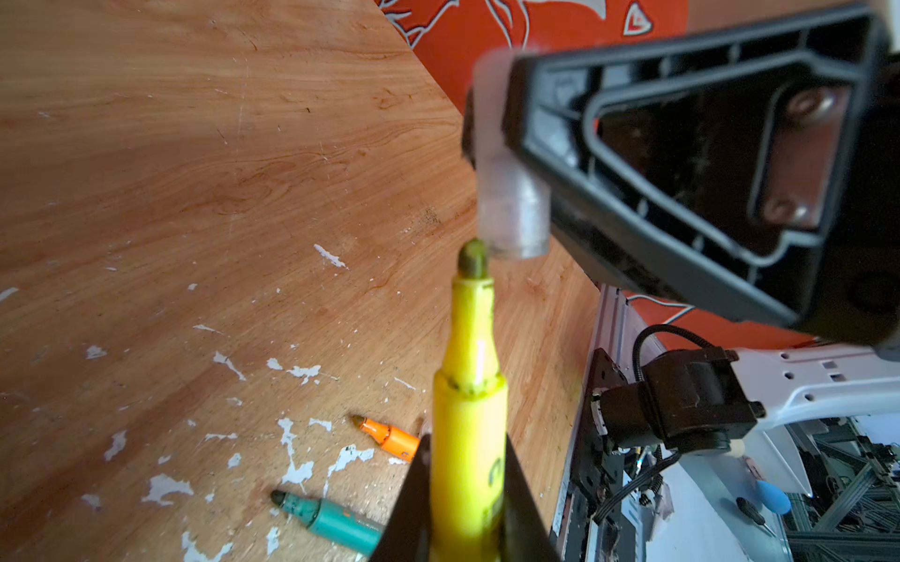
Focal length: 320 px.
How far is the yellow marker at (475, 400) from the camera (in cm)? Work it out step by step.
True size ≈ 1.4 cm
Edge pixels: (433, 399), (506, 402)
Size in pixels = √((506 − 433)² + (402 − 399)²) = 73 px
Distance = focal length × true size ÷ size in pixels = 320 × 1.4 ÷ 73 = 6.1 cm
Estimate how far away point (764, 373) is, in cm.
29.0
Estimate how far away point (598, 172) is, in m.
0.06
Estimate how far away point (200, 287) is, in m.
0.20
